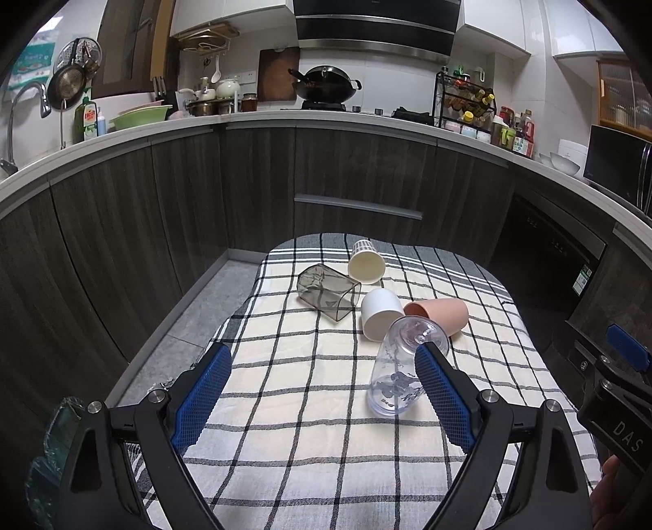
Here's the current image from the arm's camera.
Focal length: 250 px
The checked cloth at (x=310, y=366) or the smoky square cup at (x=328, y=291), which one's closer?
The checked cloth
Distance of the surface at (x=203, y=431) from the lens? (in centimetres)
23.3 centimetres
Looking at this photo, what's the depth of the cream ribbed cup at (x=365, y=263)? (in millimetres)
486 millimetres
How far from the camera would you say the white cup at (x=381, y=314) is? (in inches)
13.8 inches
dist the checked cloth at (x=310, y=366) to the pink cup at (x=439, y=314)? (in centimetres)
20.6 centimetres
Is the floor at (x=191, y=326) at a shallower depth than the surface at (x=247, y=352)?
No
